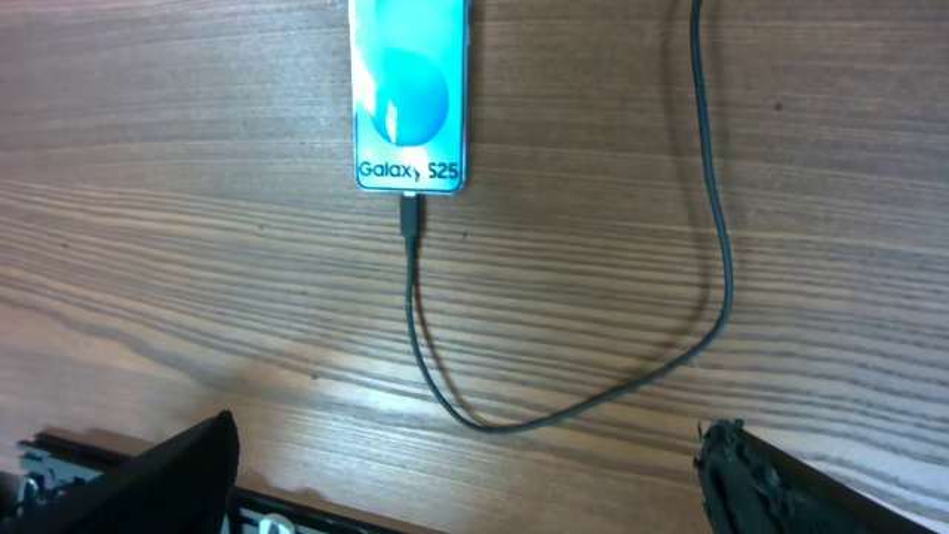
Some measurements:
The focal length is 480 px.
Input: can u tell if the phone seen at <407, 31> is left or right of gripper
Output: left
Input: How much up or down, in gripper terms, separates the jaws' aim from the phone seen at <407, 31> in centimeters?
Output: 7.9 cm up
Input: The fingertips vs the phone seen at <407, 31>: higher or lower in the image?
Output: lower
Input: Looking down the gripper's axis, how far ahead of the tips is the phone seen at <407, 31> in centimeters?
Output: 22.3 cm
